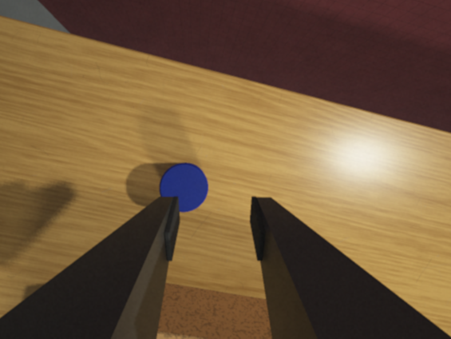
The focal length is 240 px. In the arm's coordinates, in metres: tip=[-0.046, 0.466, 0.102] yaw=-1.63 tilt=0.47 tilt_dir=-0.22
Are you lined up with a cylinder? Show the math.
Cylinder: at (184, 185)
Going straight down, the gripper lands at: (205, 184)
Offset right in the image ≈ -0.016 m
Offset up in the image ≈ -0.001 m
Image right, in the arm's axes = (cos(yaw), sin(yaw)) = (cos(-1.63), sin(-1.63)) = (-0.059, -0.998)
Image up, in the arm's axes = (-sin(yaw), cos(yaw)) = (0.998, -0.059)
Move = offset right · image right + offset up · image up = -0.016 · (-0.059, -0.998) + (-0.001) · (0.998, -0.059) = (0.000, 0.016) m
Target = tip + move = (-0.046, 0.466) + (0.000, 0.016) = (-0.046, 0.482) m
Distance to move = √(0.000² + 0.016²) = 0.016 m
Lined up (within 0.02 m)? 0.016 < 0.02, so yes
